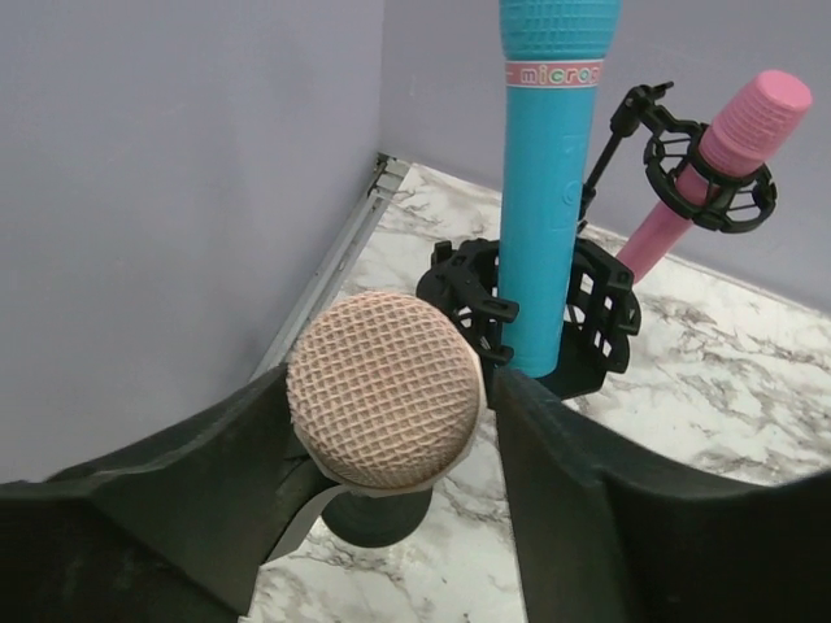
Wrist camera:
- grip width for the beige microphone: 4.9 centimeters
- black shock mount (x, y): (488, 304)
